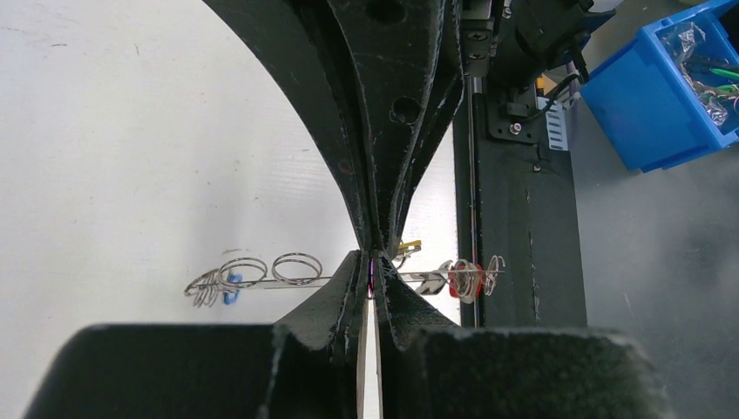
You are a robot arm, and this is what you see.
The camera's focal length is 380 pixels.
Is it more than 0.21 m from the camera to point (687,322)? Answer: yes
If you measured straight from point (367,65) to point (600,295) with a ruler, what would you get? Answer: About 0.461 m, straight-line.
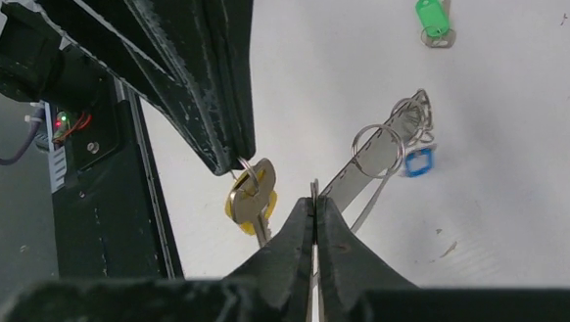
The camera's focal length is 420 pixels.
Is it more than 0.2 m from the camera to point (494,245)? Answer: yes
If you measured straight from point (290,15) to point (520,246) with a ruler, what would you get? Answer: About 0.321 m, straight-line.
